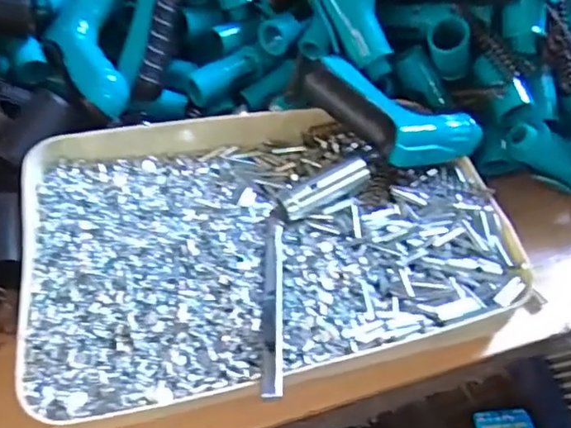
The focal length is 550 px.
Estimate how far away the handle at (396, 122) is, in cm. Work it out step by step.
Endpoints: (300, 68), (476, 148)
True size ≈ 14.7 cm
Size in the image = sqrt((476 - 300)^2 + (148 - 68)^2) = 193 px
Distance from the camera = focal length * true size / size in the image = 550 * 14.7 / 193 = 41.9 cm
